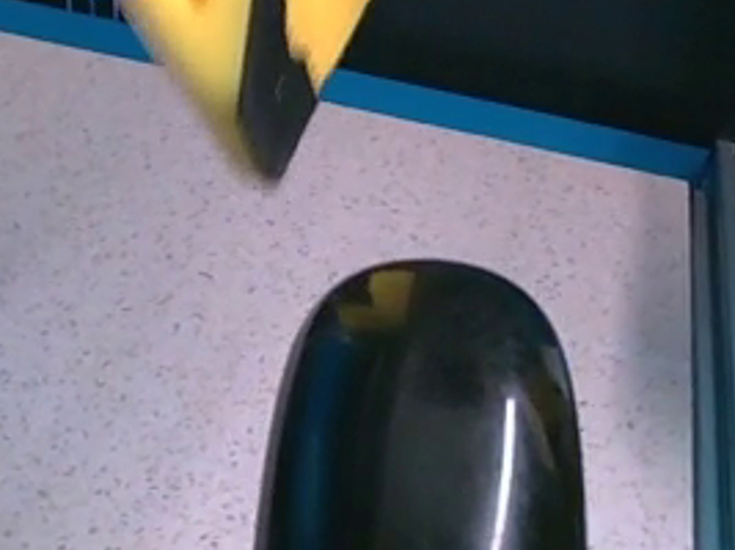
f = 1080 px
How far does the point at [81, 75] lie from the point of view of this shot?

The depth is 27.7 in.

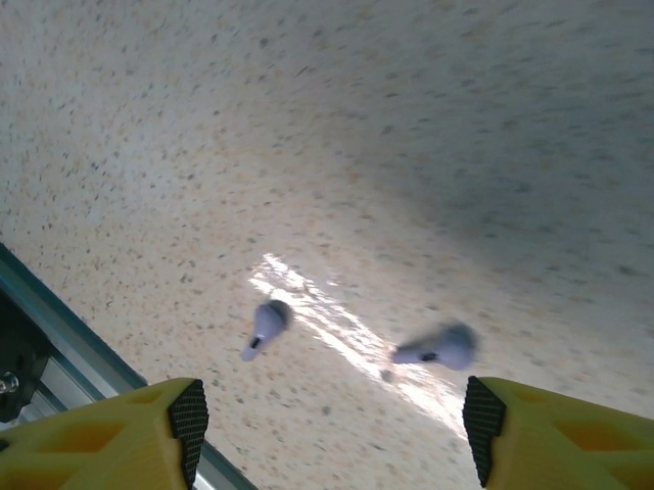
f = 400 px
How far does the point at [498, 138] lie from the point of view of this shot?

The depth is 6.1 in.

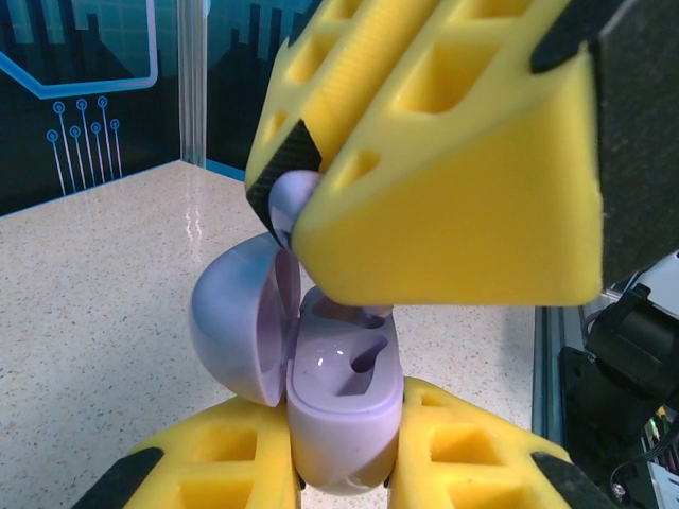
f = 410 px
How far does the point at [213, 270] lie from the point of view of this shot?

The depth is 2.7 in.

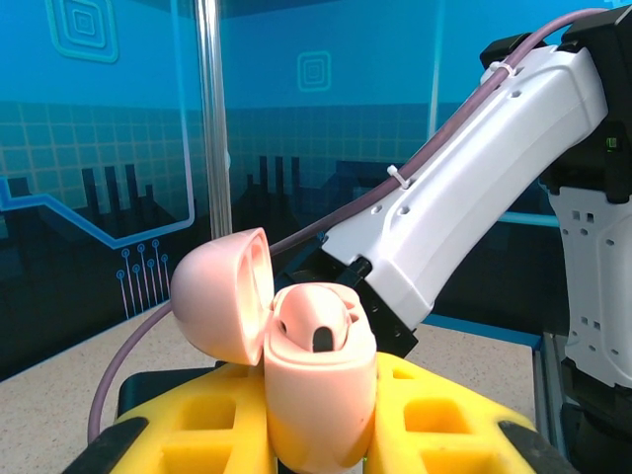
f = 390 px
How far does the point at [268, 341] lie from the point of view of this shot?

The depth is 2.7 in.

